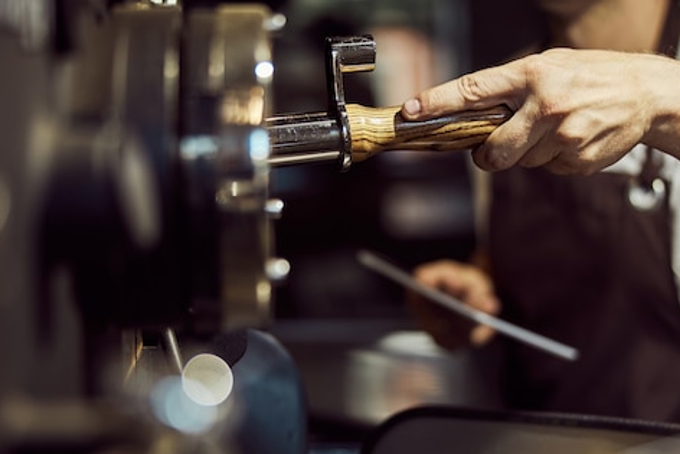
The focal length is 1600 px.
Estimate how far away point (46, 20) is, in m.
0.90
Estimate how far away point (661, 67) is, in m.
1.25
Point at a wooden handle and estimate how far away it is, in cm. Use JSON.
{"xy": [418, 133], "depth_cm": 114.1}
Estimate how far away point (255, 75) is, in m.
0.95
